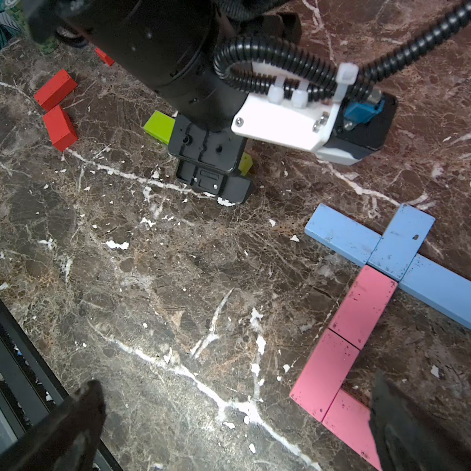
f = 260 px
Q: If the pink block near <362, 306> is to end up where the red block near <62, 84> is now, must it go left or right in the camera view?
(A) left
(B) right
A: A
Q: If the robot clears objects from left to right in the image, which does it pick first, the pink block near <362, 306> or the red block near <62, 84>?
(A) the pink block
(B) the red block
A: B
